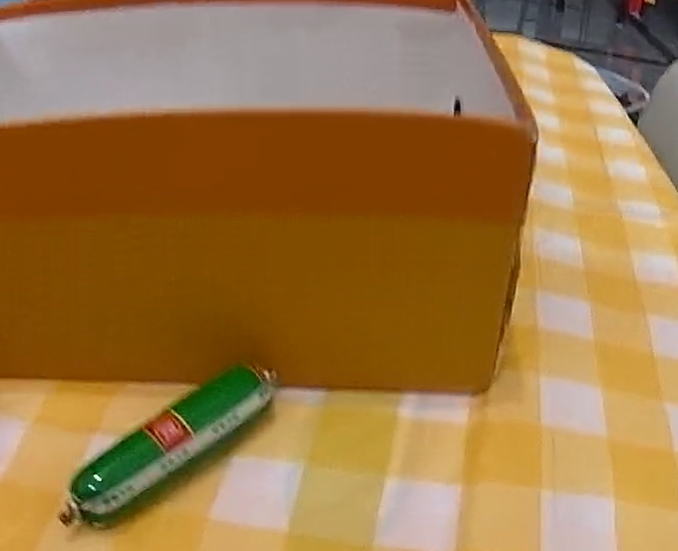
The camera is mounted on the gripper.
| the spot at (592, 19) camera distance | 263 cm. |
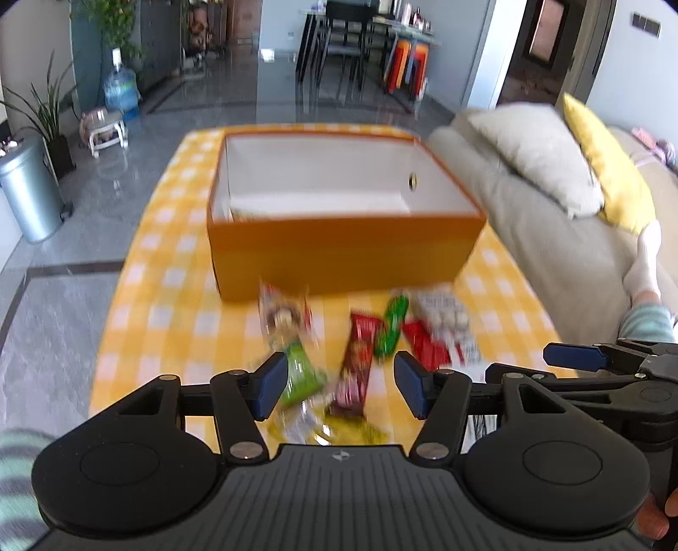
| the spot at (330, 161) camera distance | 44 cm. |
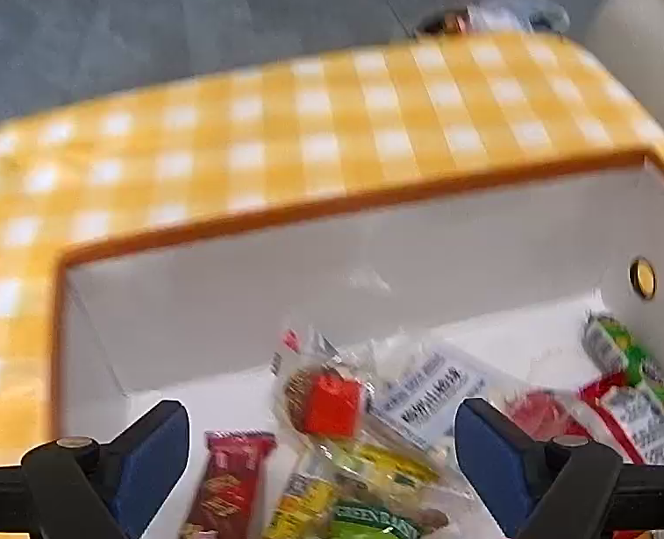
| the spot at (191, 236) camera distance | 27 cm. |
